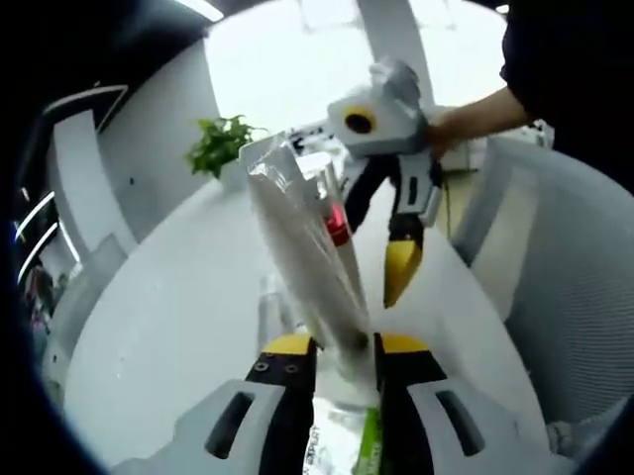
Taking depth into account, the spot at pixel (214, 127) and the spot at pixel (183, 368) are 92.8 cm apart.
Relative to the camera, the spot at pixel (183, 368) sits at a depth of 18.3 cm.
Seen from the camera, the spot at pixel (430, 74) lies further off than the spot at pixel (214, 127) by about 81.0 cm.
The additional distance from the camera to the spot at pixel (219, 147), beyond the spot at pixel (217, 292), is 40.4 cm.
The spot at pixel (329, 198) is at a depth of 11.4 cm.
